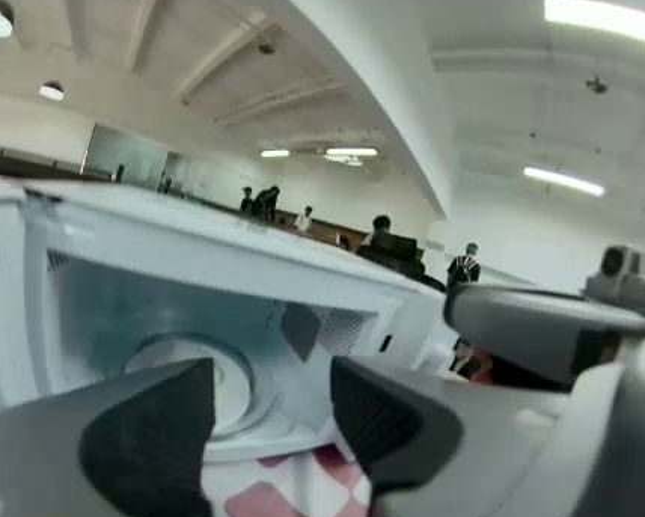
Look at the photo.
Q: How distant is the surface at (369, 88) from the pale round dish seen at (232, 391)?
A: That's roughly 1947 mm.
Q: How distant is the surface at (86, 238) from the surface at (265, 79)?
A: That's roughly 4296 mm.
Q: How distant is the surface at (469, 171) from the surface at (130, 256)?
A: That's roughly 5622 mm.
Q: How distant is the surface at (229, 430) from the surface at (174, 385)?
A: That's roughly 210 mm.
